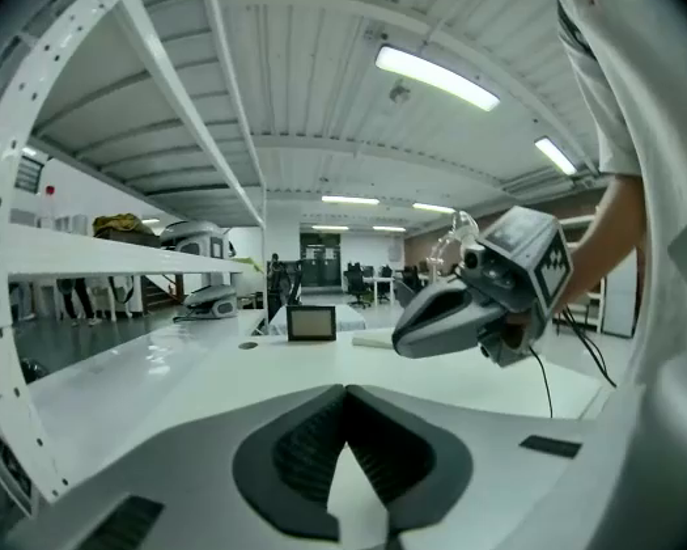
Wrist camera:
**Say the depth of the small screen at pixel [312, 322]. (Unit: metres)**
0.58

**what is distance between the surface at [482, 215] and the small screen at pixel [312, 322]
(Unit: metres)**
6.17

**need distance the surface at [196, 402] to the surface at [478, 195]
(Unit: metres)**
6.04

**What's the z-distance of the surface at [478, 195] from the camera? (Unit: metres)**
4.39

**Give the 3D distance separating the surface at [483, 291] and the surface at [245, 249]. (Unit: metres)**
5.08

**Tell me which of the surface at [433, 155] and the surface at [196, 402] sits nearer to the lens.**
surface at [196, 402]

